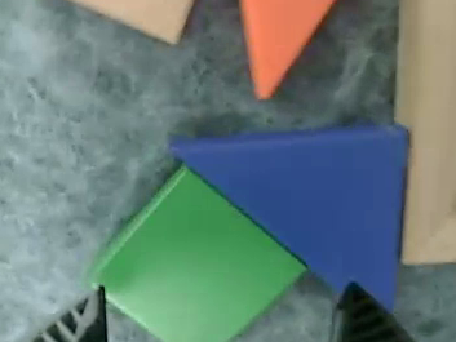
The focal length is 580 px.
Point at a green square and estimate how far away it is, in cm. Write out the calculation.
Location: (194, 270)
Endpoints: (136, 218), (249, 321)
Span in pixels = √((249 − 136)² + (321 − 218)²) = 153 px
Physical span ≈ 3.5 cm
Depth = focal length × physical span / span in pixels = 580 × 3.5 / 153 = 13.3 cm
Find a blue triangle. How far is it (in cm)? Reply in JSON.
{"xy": [323, 191], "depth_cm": 12.3}
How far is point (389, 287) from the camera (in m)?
0.131
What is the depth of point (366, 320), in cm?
11.0
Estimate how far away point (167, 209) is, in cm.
12.5
